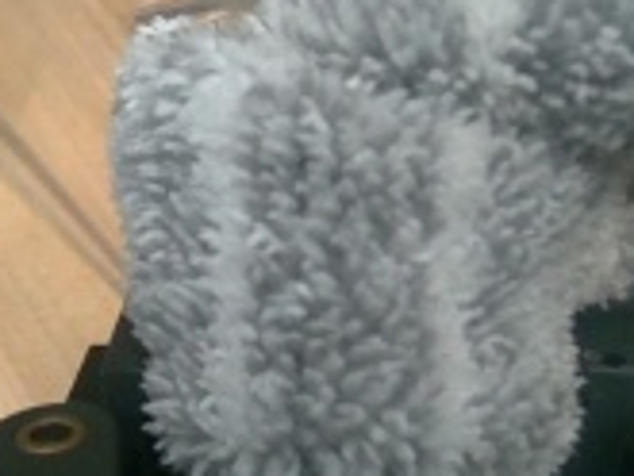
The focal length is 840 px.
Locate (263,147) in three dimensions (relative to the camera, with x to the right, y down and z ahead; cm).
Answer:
(-0.5, -0.8, 7.3)

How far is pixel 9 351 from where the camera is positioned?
174 millimetres

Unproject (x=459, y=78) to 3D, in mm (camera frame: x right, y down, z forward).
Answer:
(12, -14, 75)

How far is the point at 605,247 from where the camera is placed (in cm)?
8.0

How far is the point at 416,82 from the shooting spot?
0.075 meters

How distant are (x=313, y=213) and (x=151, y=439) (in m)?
0.026

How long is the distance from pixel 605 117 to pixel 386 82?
0.020 meters

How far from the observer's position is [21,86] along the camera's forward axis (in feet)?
0.657

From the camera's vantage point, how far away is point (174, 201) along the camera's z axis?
7.5 centimetres

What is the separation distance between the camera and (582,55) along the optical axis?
0.074 m

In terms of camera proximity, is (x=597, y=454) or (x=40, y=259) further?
(x=40, y=259)

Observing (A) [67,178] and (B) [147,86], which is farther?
(A) [67,178]

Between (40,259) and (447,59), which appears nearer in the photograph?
(447,59)

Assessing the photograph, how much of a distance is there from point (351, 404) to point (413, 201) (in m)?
0.018

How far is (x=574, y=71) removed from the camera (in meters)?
0.074

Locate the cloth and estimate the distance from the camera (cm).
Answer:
(420, 170), 7.3 cm

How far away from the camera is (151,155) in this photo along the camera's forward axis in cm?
7.5
